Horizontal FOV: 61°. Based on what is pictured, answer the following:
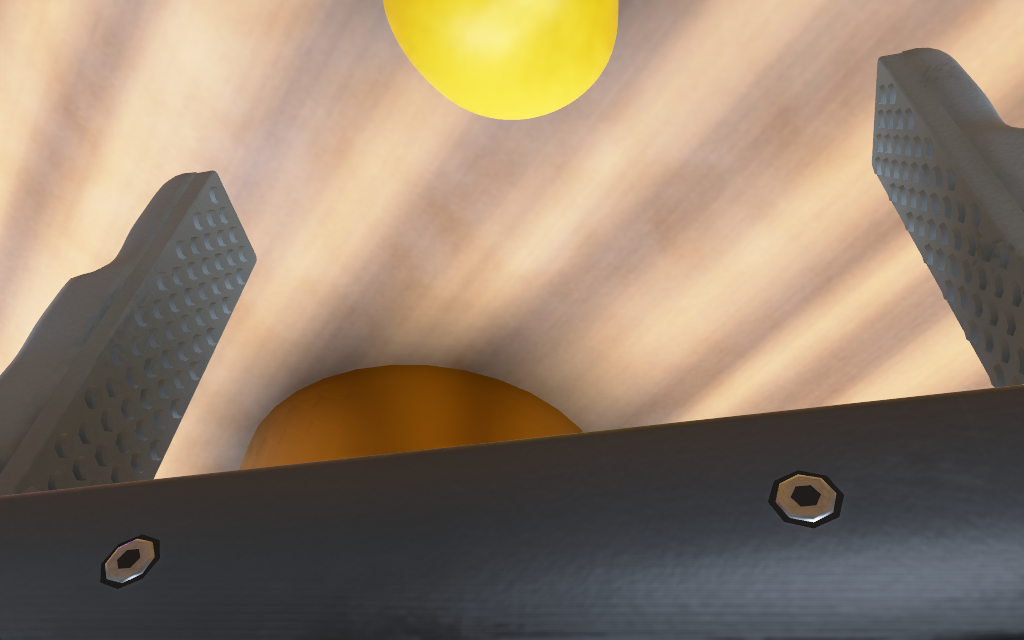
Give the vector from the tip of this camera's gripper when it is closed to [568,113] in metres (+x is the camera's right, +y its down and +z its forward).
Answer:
(0.010, -0.024, 0.063)

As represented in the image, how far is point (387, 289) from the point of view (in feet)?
0.820

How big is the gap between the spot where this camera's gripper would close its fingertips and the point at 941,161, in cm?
6.4

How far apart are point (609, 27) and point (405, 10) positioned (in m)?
0.040

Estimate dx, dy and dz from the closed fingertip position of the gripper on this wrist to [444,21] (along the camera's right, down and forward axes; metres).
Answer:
(-0.016, -0.027, 0.005)

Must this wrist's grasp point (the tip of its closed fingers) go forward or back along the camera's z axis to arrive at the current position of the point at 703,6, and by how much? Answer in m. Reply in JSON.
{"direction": "forward", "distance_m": 0.045}

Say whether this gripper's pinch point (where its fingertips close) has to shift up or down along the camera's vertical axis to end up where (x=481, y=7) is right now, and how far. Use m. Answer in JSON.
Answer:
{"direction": "up", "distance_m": 0.028}

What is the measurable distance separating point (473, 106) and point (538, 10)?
2.9cm

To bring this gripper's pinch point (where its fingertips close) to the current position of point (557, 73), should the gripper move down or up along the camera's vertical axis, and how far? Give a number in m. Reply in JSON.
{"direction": "up", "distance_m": 0.021}

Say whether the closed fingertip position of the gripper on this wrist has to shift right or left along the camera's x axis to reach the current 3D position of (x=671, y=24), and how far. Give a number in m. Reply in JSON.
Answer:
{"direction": "right", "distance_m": 0.032}

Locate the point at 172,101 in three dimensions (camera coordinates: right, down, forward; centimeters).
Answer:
(-8.4, -5.4, 21.5)

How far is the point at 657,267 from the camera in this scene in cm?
24.1

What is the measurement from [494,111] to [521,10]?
2.8cm

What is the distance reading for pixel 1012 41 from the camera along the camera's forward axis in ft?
0.648

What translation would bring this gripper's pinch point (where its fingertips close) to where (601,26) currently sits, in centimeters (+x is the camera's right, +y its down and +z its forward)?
(1.3, -2.9, 1.5)

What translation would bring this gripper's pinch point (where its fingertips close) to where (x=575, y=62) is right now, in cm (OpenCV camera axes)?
(0.8, -2.3, 1.6)

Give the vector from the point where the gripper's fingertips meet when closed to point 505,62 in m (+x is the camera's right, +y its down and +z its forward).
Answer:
(-0.005, -0.021, 0.008)

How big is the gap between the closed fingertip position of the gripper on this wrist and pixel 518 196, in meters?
0.079

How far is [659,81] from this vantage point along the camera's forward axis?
207mm

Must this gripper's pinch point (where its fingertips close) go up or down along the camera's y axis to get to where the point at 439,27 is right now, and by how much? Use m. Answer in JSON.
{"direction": "up", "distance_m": 0.026}
